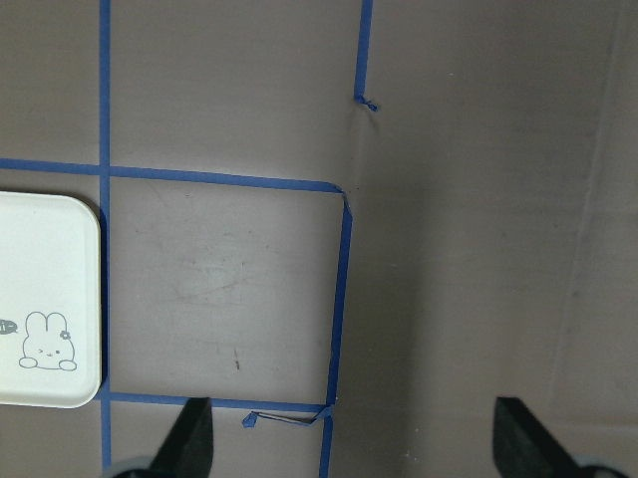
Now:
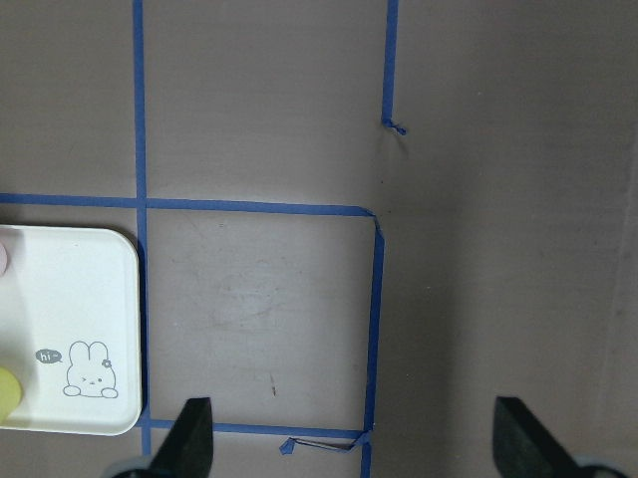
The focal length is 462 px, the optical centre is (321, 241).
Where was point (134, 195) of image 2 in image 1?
[96, 162]
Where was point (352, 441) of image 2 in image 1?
[314, 415]
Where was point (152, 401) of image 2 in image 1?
[112, 374]
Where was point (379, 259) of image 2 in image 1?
[346, 236]
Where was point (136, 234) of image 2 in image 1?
[97, 202]
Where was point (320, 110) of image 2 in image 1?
[292, 82]
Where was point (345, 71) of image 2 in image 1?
[318, 43]
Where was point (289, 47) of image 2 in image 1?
[262, 15]
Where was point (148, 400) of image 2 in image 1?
[108, 373]
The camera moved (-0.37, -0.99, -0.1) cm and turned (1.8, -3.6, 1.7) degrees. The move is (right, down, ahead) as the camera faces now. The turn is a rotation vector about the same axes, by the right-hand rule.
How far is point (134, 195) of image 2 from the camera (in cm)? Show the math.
In image 1: (96, 162)
Lens distortion: small
Corrected for the turn = (96, 162) rotated by (-1.8, 3.6, -1.7) degrees = (130, 185)
Shift in y = 185 - 195 = -10 px
Pixels from centre = 185 - 241 = -56 px
Depth = (focal length * move down - pixels from centre * move ahead) / shift = (462 * (-0.99) - (-56) * (-0.1)) / (-10) = (-457.38 - 5.6) / (-10) = -462.98 / (-10) = 46.3 cm
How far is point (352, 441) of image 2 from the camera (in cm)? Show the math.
In image 1: (314, 415)
Lens distortion: small
Corrected for the turn = (314, 415) rotated by (-1.8, 3.6, -1.7) degrees = (349, 432)
Shift in y = 432 - 441 = -9 px, too small to triangulate
Depth by eye ≈ 49.5 cm
